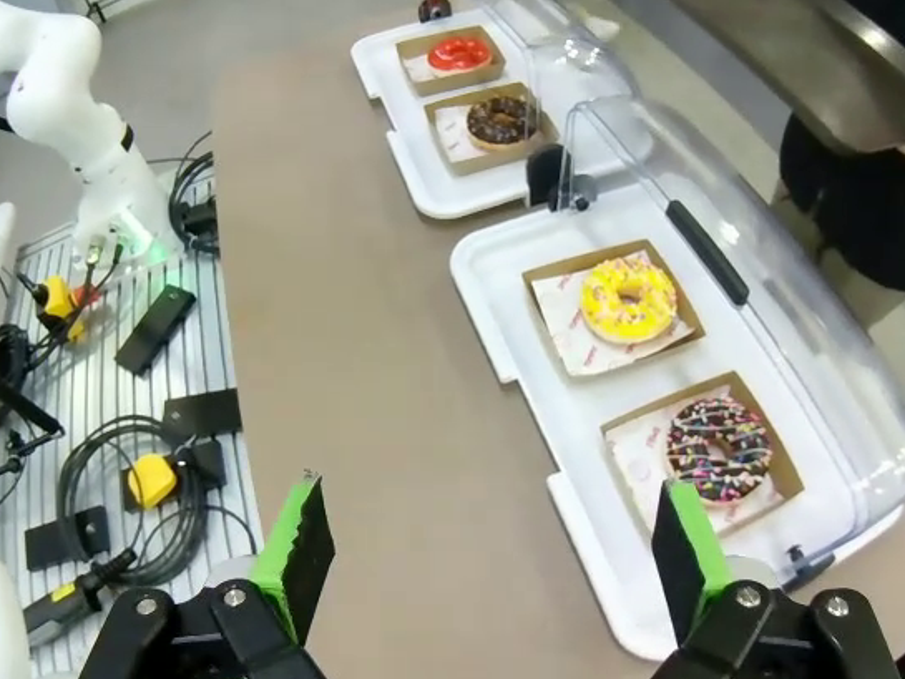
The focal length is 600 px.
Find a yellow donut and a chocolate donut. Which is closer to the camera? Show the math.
Yellow donut: pixel (628, 296), depth ~ 58.8 cm
Chocolate donut: pixel (713, 427), depth ~ 47.1 cm
Comparison: 47.1 < 58.8
Closer to the camera: chocolate donut
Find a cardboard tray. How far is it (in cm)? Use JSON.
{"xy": [472, 97], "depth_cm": 77.6}
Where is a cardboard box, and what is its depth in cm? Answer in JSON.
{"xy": [414, 47], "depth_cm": 87.2}
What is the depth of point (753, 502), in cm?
44.5
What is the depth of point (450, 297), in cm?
62.8
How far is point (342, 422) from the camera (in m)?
0.561
